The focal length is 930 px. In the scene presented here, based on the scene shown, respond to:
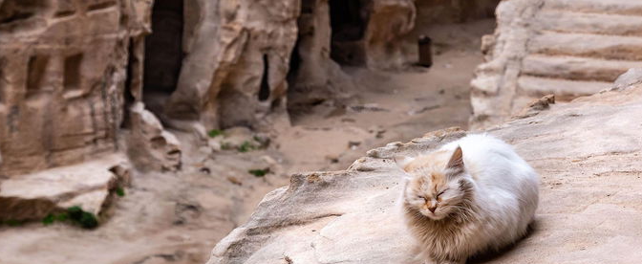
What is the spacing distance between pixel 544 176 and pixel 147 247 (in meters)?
6.25

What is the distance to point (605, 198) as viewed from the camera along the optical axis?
161 inches

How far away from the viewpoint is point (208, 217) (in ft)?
37.0

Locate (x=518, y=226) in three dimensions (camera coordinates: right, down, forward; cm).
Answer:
(78, 37, 368)

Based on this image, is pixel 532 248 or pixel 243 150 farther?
pixel 243 150

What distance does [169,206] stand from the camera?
1138 centimetres

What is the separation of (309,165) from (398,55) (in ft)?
22.1

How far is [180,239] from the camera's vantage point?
10.4m

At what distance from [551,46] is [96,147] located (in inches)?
223

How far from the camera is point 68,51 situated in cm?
1093

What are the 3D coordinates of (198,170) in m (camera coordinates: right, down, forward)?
(-1.69, 0.53, 12.81)

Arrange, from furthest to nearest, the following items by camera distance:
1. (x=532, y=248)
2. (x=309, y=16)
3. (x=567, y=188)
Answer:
(x=309, y=16) → (x=567, y=188) → (x=532, y=248)

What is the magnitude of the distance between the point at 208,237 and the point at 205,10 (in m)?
4.61

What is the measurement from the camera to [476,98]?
30.5 ft

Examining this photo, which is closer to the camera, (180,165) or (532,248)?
(532,248)

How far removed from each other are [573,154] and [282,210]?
1.62m

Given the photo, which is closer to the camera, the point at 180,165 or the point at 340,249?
the point at 340,249

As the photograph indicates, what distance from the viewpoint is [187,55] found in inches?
562

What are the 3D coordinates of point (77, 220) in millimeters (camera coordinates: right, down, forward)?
(-2725, 991, 10424)

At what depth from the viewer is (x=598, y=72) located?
370 inches

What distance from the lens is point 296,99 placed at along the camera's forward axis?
55.2ft

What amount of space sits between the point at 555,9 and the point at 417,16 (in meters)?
11.1

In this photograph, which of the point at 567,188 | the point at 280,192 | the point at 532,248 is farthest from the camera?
the point at 280,192
